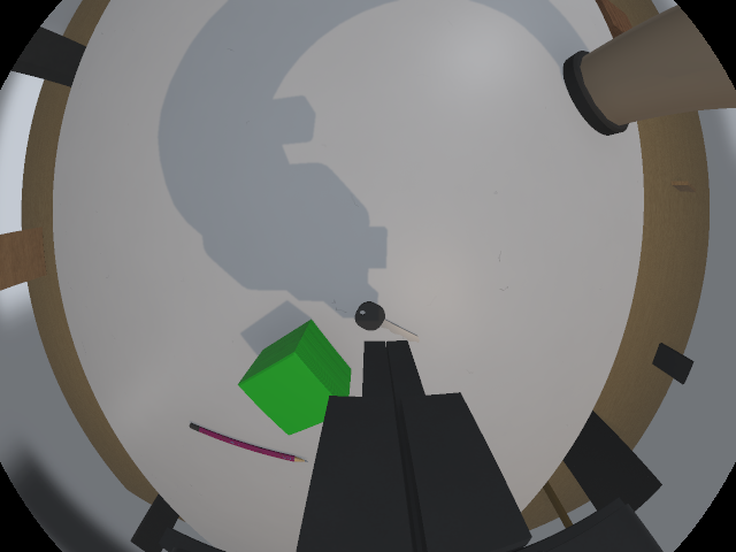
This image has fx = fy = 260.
<question>From this vantage point, how far off is the pencil near <245, 444> (centimetres)?</question>
<answer>about 21.3 cm</answer>
<question>i need the depth for the spot at pixel <280, 231>
(in centimetres)</question>
<answer>about 17.0 cm</answer>
<question>Is the camera closer to the cube near <297, 378> than to the key near <378, 320>? Reply YES or NO.</question>
<answer>YES</answer>
<question>How far would I have to move to get from the cube near <297, 378> to the pencil near <245, 444> in a straight line (centimetres)?</question>
<answer>about 17.0 cm</answer>
<question>Figure out whether the spot at pixel <393, 47> or the spot at pixel <604, 328> is nearer the camera.</question>
<answer>the spot at pixel <393, 47></answer>
<question>whats closer to the camera the spot at pixel <529, 434> or the spot at pixel <480, 239></question>
<answer>the spot at pixel <480, 239></answer>
